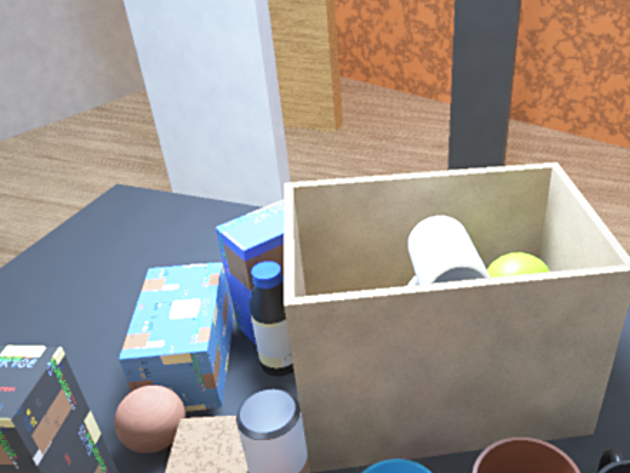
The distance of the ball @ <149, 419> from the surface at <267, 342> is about 145 millimeters.
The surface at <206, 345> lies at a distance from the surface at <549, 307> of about 351 millimeters.
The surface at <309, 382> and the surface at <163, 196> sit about 654 millimeters from each other.
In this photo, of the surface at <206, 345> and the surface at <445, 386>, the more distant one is the surface at <206, 345>.
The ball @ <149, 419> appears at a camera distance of 625 millimeters.
